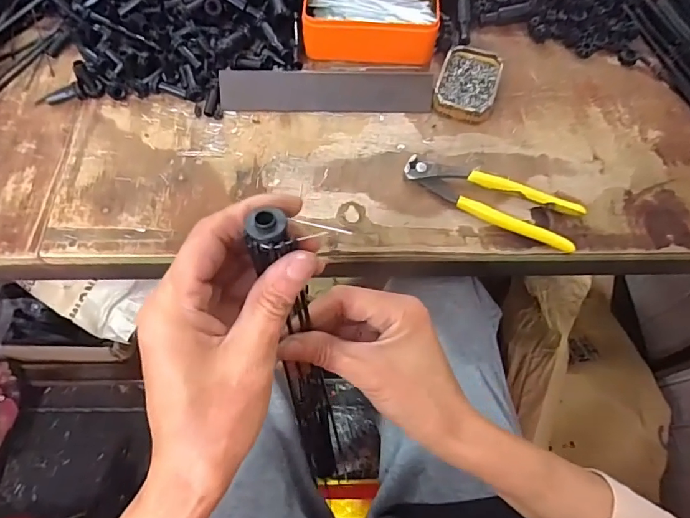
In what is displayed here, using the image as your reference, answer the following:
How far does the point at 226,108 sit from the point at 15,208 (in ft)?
0.714

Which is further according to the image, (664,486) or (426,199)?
(664,486)

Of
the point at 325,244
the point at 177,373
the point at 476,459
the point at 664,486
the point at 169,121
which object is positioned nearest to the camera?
the point at 177,373

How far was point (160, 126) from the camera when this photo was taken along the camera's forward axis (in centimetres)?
47.7

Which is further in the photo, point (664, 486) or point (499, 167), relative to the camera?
point (664, 486)

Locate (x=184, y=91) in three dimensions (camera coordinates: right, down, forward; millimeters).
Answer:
(-168, -176, 492)

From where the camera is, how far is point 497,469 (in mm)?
282

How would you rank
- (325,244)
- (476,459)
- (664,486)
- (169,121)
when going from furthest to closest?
1. (664,486)
2. (169,121)
3. (325,244)
4. (476,459)

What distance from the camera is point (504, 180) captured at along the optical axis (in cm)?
43.8

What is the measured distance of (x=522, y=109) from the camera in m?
0.491

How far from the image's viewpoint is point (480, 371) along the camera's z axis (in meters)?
0.449

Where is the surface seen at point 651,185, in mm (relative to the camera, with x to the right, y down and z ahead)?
(290, -69, 443)

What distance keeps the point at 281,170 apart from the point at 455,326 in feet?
0.749

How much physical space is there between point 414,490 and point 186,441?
314 millimetres

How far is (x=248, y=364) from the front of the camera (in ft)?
0.681

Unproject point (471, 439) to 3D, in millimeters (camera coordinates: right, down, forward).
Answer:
(75, 107, 277)

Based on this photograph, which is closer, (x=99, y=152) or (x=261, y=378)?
(x=261, y=378)

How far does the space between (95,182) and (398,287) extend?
313 millimetres

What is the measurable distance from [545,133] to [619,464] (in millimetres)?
702

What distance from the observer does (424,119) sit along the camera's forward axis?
0.483 metres

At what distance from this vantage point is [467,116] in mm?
466

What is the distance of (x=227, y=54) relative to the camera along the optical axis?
49.2 centimetres

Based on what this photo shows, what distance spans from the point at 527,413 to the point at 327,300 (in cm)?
61.5
